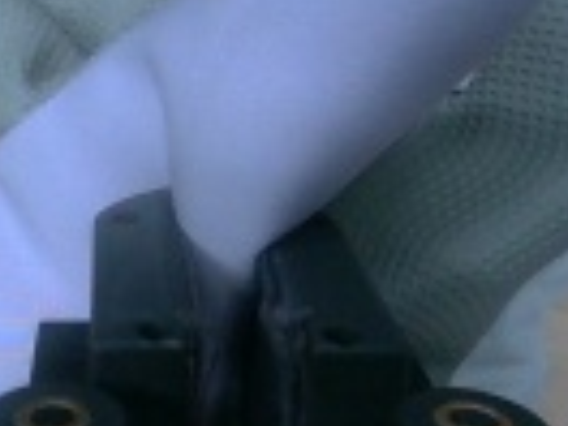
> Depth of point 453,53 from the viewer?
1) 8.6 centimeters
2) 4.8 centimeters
1)
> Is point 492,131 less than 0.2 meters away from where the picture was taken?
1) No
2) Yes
2)
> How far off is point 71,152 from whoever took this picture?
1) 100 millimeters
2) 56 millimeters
1)
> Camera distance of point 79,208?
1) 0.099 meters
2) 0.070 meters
1)
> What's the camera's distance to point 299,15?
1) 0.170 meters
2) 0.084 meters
2)
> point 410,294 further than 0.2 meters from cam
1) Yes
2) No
2)
